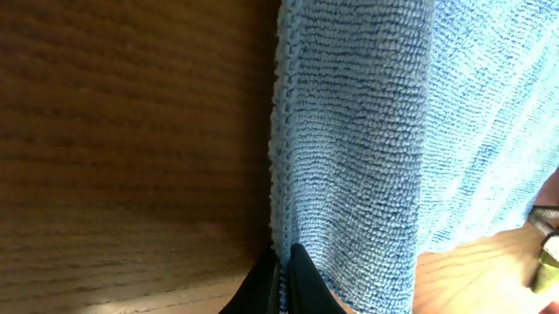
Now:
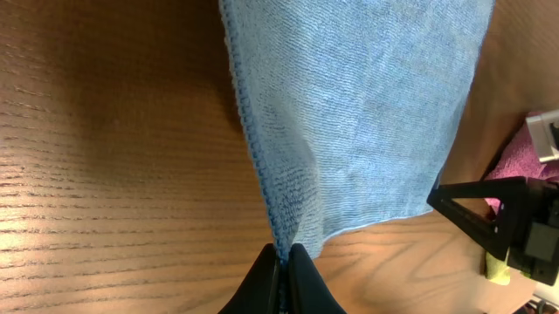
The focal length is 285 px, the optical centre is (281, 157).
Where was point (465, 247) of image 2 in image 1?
[526, 264]
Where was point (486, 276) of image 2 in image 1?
[533, 288]
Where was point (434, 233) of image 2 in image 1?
[507, 255]
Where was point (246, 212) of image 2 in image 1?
hidden
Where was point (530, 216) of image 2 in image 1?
out of view
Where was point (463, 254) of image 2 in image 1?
[522, 271]
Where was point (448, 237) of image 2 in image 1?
[516, 257]
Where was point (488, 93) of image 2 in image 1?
out of view
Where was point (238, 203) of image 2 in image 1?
hidden
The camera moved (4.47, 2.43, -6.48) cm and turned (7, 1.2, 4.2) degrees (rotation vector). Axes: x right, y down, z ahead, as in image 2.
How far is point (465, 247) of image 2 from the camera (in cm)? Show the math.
In image 1: (526, 264)
Lens distortion: small
With the camera's turn undone = (526, 264) rotated by (-7, -1.2, -4.2) degrees = (537, 284)
Shift in x = 537 - 465 = 72 px
Pixels from centre = 537 - 281 = 256 px
Depth = (focal length × move right - pixels from centre × move ahead) / shift = (285 × 4.47 - 256 × (-6.48)) / 72 = (1273.95 - (-1658.88)) / 72 = 2932.83 / 72 = 40.7 cm
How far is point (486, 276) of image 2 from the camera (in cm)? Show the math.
In image 1: (533, 288)
Lens distortion: small
With the camera's turn undone = (533, 288) rotated by (-7, -1.2, -4.2) degrees = (548, 310)
Shift in x = 548 - 486 = 62 px
Pixels from centre = 548 - 281 = 267 px
Depth = (focal length × move right - pixels from centre × move ahead) / shift = (285 × 4.47 - 267 × (-6.48)) / 62 = (1273.95 - (-1730.16)) / 62 = 3004.11 / 62 = 48.5 cm
